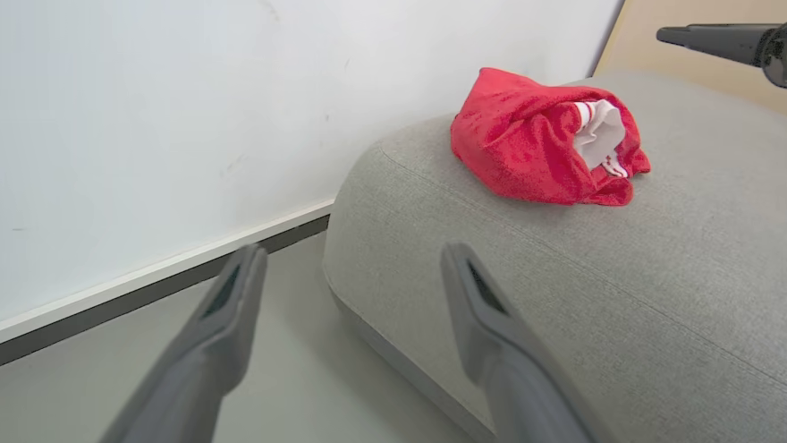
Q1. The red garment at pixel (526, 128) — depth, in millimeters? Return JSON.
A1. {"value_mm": 425}

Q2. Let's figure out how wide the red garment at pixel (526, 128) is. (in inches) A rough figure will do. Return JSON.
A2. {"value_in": 5}

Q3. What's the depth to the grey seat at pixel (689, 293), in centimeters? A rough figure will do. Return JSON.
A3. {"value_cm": 37}

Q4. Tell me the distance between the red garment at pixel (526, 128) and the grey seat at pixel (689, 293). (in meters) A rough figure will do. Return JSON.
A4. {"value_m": 0.20}

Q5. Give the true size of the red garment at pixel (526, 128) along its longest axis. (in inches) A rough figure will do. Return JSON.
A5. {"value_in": 9}

